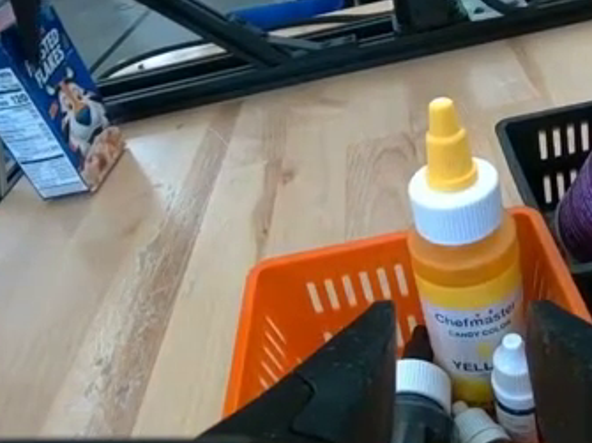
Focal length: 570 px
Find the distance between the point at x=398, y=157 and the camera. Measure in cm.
Roughly 37.2 cm.
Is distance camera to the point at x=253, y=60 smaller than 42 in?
Yes
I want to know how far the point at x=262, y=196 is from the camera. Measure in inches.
That's 15.1 in.
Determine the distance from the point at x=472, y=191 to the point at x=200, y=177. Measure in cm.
My estimate is 29.3 cm.
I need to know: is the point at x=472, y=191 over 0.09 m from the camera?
Yes
